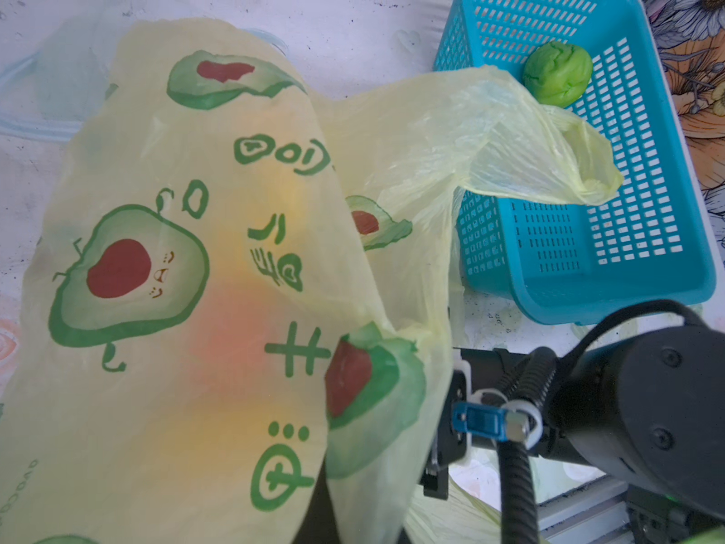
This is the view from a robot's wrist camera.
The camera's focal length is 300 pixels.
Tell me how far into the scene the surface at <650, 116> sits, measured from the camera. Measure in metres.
That's 0.36m.
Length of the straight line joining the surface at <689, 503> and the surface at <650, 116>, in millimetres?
It comes to 423mm.
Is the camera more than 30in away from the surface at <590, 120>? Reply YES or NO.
NO
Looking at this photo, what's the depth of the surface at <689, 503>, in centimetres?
Close to 10cm.
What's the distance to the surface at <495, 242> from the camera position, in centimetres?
It's about 28cm away.
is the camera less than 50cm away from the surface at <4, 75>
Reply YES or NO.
YES
